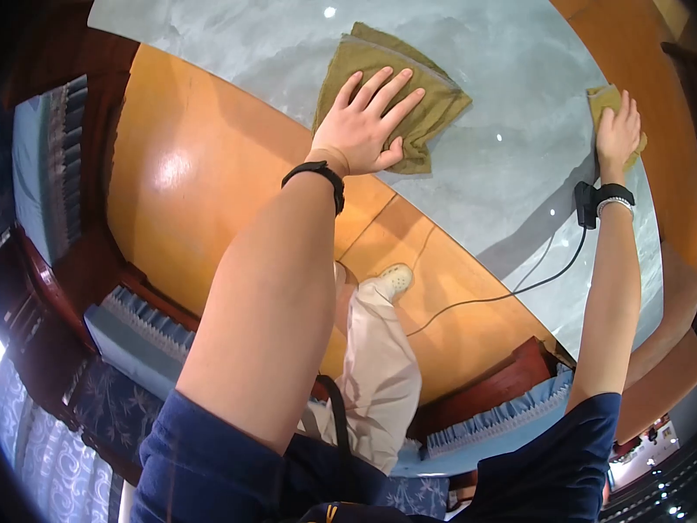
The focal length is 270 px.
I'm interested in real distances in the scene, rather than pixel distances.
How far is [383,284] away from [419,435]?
1.14 meters

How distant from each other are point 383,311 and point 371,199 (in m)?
0.36

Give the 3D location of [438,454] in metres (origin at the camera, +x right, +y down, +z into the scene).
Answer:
(0.505, 1.138, 1.217)

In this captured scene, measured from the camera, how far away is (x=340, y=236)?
91.1cm

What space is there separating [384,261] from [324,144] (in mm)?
698

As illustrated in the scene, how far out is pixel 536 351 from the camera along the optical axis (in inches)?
43.83

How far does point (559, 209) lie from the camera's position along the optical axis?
0.33 m

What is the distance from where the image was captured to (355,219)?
867 mm

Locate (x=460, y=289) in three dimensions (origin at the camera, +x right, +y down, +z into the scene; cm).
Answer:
(44.7, 11.0, 101.1)

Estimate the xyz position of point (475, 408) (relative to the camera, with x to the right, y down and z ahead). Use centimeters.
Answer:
(71.5, 84.6, 124.4)

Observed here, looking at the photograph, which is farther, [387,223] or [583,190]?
[387,223]

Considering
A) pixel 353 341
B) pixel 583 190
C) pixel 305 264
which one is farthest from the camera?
pixel 353 341

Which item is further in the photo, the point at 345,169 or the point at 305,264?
the point at 345,169

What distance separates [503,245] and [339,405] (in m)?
0.44

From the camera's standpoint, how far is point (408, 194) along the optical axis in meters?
0.35

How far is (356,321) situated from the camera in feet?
2.88

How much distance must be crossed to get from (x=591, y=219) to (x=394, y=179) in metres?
0.30

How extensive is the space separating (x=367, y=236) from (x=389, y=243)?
79mm

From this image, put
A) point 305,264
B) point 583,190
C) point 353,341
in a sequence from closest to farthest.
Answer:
1. point 305,264
2. point 583,190
3. point 353,341

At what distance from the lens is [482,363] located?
4.296 feet

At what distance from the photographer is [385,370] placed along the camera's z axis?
0.64 m

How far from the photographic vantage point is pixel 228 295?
0.351 feet
